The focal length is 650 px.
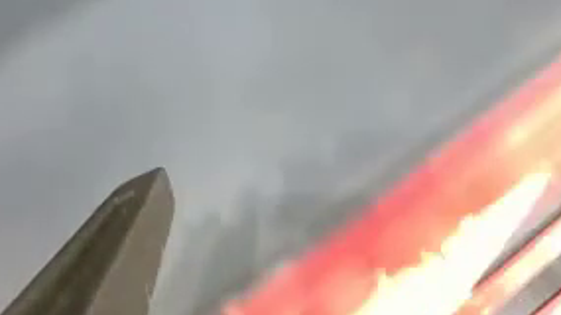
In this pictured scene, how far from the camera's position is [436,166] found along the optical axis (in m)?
0.23

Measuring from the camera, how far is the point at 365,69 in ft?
0.82

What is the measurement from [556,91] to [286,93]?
10.2 cm

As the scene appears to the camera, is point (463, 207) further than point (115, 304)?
Yes

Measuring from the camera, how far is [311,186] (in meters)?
0.23

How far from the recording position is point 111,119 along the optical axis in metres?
0.26

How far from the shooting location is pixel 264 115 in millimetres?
248

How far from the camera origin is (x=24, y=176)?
0.25m

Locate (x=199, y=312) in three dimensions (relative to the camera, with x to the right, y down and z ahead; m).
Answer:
(-0.026, 0.052, 0.215)

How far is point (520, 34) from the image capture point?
244mm

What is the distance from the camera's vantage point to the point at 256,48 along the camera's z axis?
0.26 m

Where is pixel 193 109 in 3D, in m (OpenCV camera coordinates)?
(-0.032, -0.017, 0.254)

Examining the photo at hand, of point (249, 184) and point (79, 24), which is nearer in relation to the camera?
point (249, 184)

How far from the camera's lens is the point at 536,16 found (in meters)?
0.25

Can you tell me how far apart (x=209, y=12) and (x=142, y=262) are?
177mm

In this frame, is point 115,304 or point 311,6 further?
point 311,6

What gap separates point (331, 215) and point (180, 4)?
0.378 ft

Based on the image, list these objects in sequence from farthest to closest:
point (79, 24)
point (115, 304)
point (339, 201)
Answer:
point (79, 24), point (339, 201), point (115, 304)

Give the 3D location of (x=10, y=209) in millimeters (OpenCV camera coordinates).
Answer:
(-96, 20, 247)

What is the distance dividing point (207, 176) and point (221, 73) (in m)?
0.04

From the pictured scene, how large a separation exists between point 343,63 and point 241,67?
0.131 ft

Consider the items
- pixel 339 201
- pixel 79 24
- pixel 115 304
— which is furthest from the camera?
pixel 79 24

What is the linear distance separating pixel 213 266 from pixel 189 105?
0.07 metres
